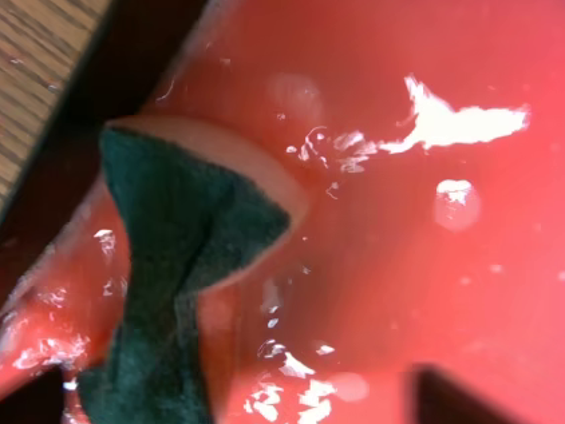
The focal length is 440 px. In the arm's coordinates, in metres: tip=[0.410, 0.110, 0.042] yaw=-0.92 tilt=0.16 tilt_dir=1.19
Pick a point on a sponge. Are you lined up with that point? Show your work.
Sponge: pixel (177, 276)
Where the gripper would land: (251, 295)
Error right in the image ≈ -0.018 m
Error up in the image ≈ 0.016 m
Image right, in the arm's axes = (cos(yaw), sin(yaw)) = (cos(-0.92), sin(-0.92)) = (0.606, -0.796)
Image up, in the arm's axes = (-sin(yaw), cos(yaw)) = (0.796, 0.606)
Move = error right × image right + error up × image up = -0.018 × (0.606, -0.796) + 0.016 × (0.796, 0.606) = (0.002, 0.024) m
Target = tip + move = (0.410, 0.110) + (0.002, 0.024) = (0.412, 0.134) m
Distance to move = √(0.002² + 0.024²) = 0.024 m
Lined up (within 0.02 m)? 0.024 ≥ 0.02, so no
